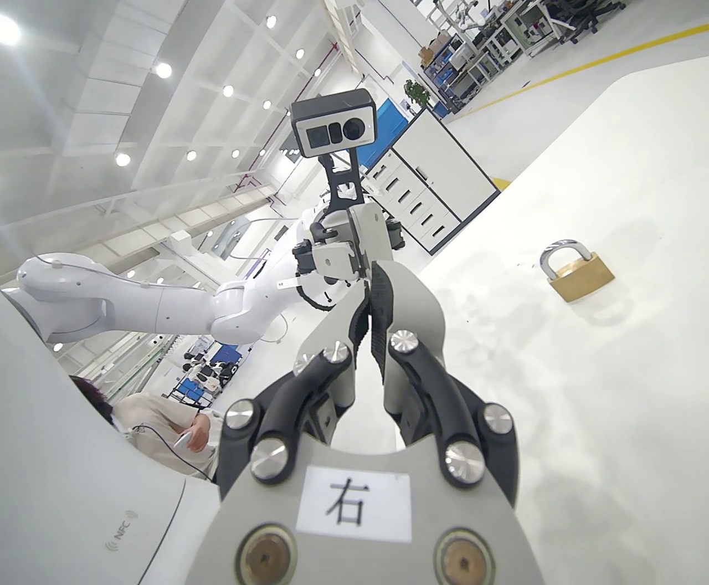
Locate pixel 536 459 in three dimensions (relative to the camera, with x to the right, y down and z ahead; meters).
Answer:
(0.138, 0.142, 0.197)

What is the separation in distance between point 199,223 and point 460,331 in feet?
19.533

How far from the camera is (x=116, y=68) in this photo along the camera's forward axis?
7.626 ft

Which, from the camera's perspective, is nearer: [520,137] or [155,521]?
[155,521]

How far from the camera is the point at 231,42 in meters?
3.382

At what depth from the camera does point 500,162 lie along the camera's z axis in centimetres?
257.3

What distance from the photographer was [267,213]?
5.934 metres

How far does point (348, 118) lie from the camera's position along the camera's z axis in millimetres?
215

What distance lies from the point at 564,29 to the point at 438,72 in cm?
243.0

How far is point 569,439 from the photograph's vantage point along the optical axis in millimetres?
187

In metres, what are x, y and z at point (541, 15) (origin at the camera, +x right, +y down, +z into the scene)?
(2.497, -3.656, 3.288)

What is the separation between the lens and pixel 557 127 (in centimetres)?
206.5

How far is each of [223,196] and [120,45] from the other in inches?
152.83

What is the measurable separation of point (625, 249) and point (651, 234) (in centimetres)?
2.4

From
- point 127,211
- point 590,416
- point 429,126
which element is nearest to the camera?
point 590,416

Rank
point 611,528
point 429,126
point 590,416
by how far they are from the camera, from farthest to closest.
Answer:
1. point 429,126
2. point 590,416
3. point 611,528

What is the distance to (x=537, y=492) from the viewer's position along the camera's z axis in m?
0.183

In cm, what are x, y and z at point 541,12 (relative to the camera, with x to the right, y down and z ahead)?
(247.5, -366.3, 325.1)

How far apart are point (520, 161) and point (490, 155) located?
78.0 centimetres

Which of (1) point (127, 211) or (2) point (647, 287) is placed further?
(1) point (127, 211)

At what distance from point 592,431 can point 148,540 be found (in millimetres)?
414

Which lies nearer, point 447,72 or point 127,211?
point 127,211

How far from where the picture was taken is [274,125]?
5973mm
